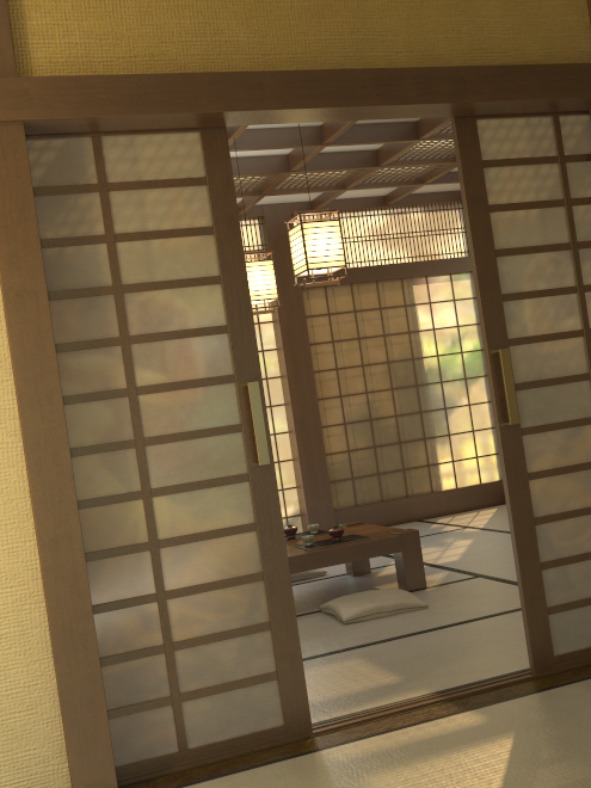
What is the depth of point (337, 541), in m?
6.36
